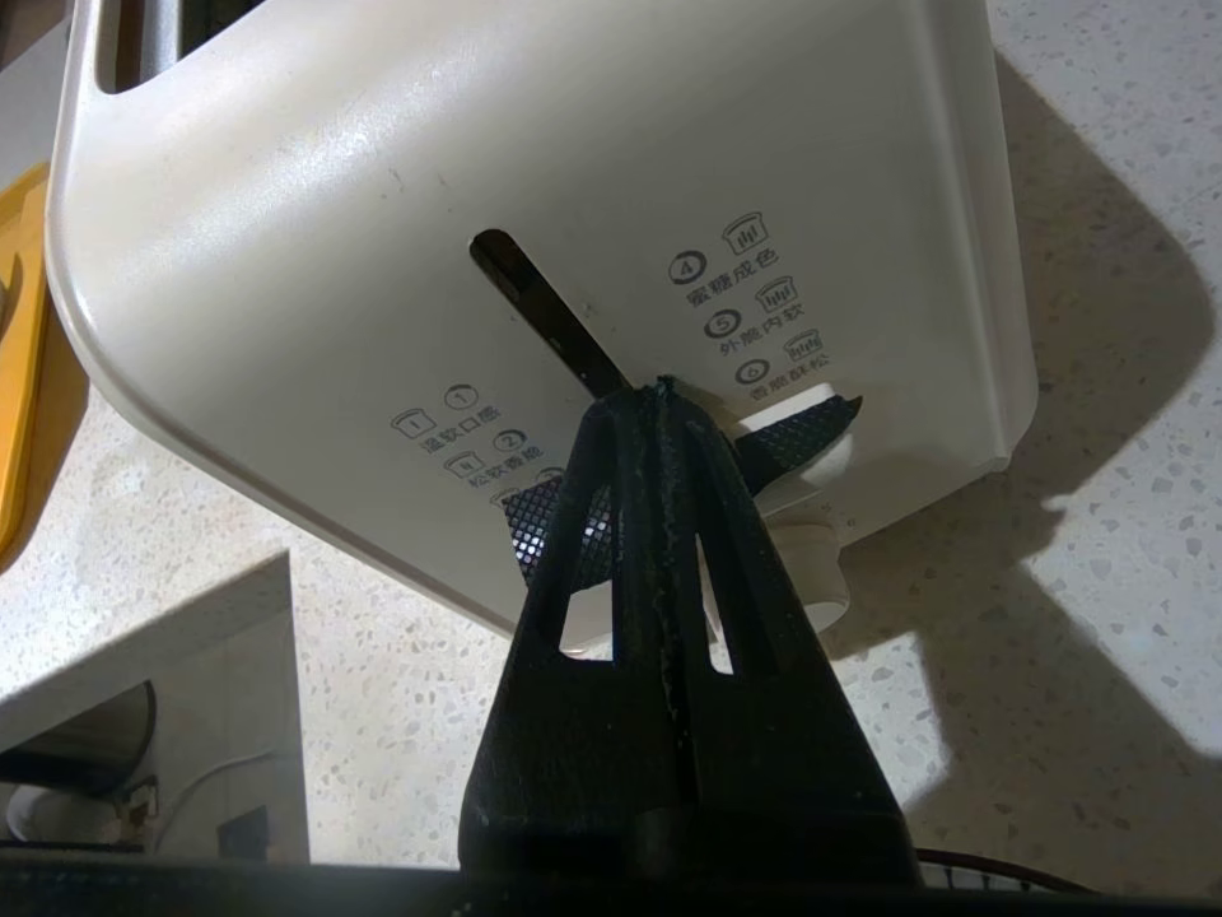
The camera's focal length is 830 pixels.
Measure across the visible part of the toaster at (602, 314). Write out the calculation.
Actual span: about 13.8 cm
Opposite edges: (60, 314), (1025, 314)
Span in the image = 1025 - 60 = 965 px
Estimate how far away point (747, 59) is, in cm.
8.4
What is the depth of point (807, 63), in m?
0.085
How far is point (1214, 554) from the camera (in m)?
0.167
